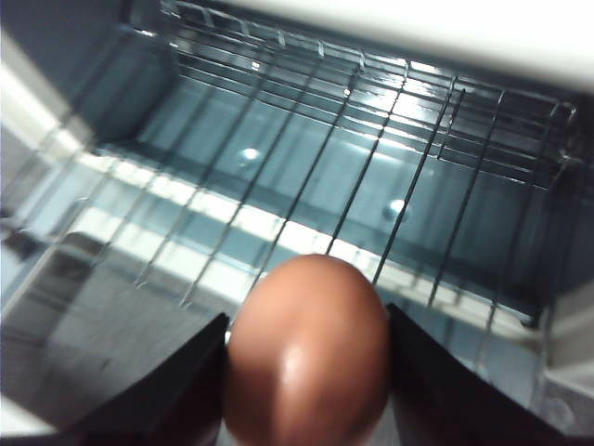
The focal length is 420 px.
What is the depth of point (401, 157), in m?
0.260
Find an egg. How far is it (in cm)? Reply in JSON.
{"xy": [308, 362], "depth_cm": 9.1}
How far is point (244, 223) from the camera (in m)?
0.245
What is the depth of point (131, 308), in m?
0.259
